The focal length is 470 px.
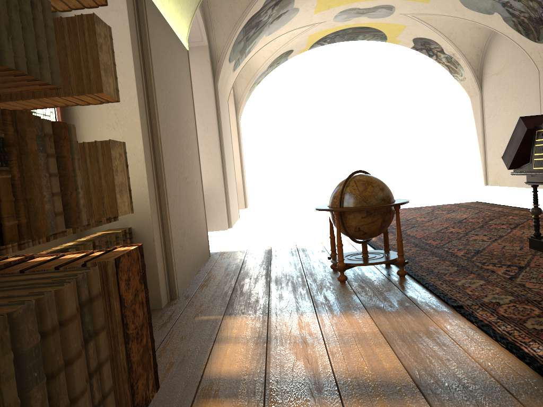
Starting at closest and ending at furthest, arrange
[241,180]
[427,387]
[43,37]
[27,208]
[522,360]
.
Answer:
[27,208], [43,37], [427,387], [522,360], [241,180]

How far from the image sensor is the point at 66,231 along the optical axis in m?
3.92

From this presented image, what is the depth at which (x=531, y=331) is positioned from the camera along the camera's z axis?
12.7ft

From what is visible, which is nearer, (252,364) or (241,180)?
(252,364)

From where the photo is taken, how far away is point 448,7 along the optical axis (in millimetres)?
17274

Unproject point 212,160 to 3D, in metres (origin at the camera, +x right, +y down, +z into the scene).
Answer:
(-1.69, -1.50, 13.42)

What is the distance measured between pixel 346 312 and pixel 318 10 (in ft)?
48.7

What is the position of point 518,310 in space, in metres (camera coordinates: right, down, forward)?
(2.30, 0.91, 4.38)

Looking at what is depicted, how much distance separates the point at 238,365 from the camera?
3.79 meters

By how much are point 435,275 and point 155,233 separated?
3.55 metres

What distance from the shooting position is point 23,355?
39.8 inches

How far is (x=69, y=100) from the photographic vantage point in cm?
165

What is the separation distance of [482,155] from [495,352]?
20.1m

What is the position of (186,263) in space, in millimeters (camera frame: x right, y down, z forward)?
(-1262, 745, 6973)

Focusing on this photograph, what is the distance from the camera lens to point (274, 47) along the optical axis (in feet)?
64.7

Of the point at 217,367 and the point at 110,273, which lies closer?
the point at 110,273

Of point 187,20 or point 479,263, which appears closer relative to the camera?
point 479,263

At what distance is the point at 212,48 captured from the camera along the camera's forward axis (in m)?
13.4

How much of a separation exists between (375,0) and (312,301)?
1522cm

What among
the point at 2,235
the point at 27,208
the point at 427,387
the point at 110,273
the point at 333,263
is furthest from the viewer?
the point at 333,263

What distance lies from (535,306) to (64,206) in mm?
4492

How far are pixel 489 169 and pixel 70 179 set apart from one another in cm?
2262

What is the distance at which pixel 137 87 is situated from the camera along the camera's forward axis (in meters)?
5.56
